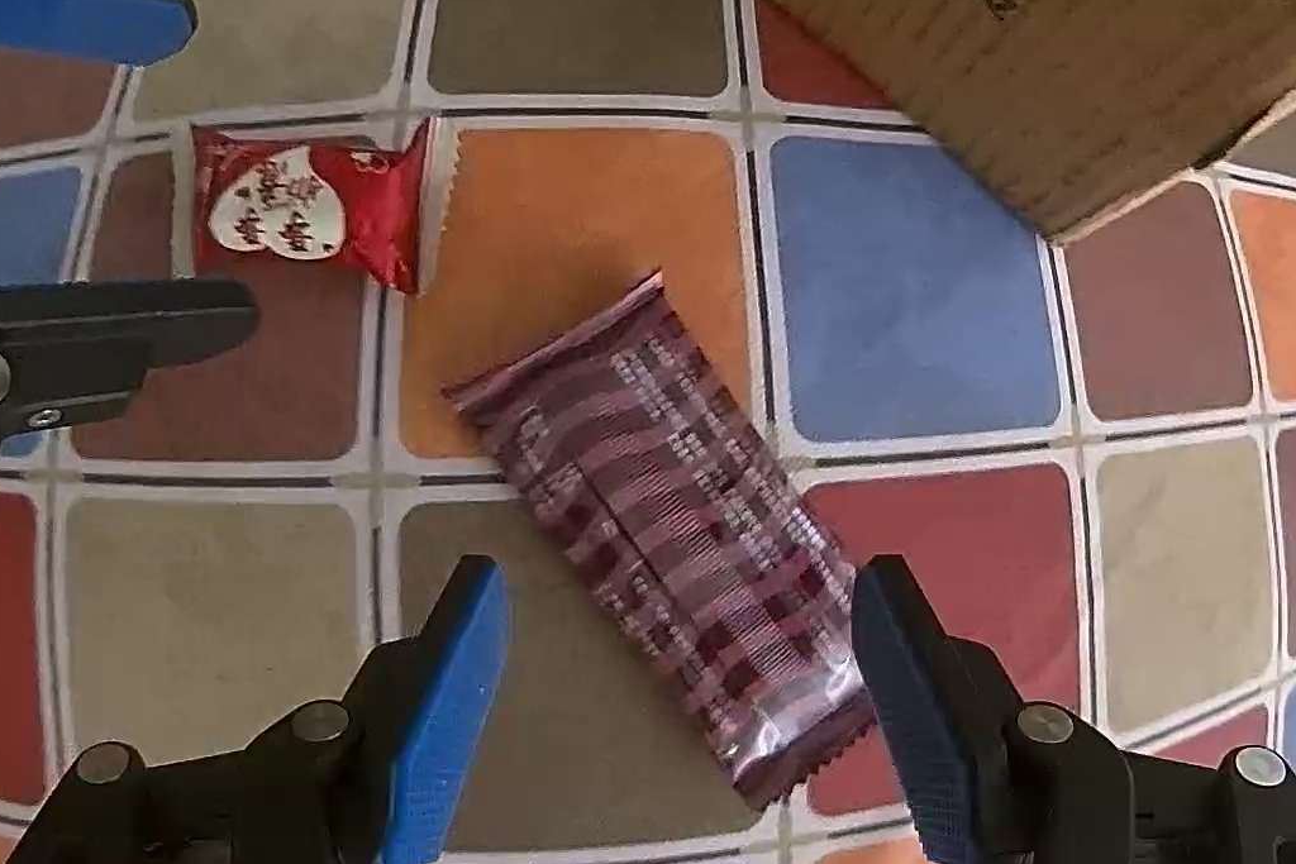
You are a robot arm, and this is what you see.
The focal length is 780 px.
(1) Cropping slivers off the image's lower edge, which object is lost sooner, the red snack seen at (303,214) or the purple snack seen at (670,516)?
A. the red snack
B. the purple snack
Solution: B
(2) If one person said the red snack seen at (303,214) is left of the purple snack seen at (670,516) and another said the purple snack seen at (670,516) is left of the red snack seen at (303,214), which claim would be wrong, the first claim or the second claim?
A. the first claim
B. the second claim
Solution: B
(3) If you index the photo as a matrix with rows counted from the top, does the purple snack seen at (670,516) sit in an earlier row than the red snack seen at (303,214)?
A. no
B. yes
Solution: A
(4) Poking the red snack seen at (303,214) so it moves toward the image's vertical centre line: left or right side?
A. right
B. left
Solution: B
